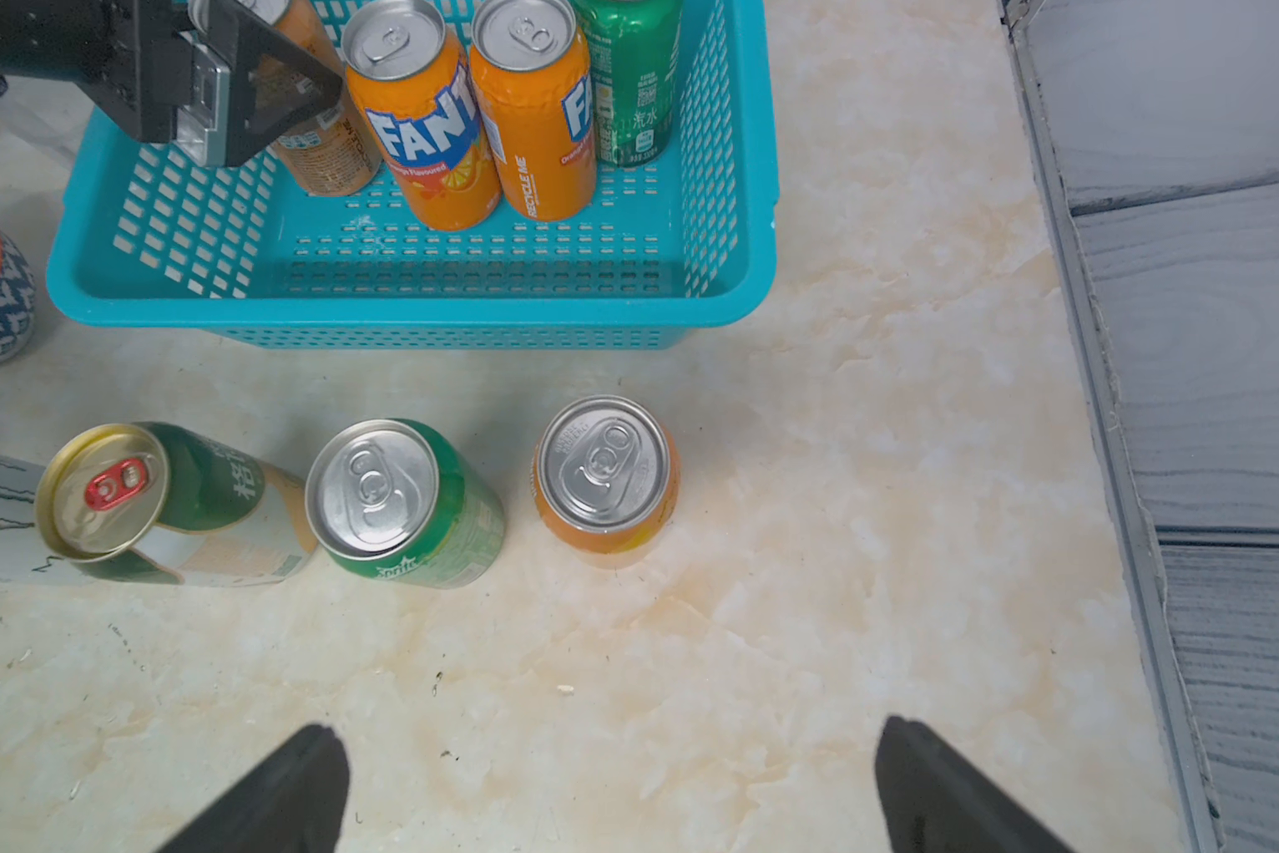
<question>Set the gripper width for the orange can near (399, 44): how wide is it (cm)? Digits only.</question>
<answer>5.6</answer>
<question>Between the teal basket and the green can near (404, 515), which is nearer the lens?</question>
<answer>green can</answer>
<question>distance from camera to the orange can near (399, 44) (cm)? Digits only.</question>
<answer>28.1</answer>
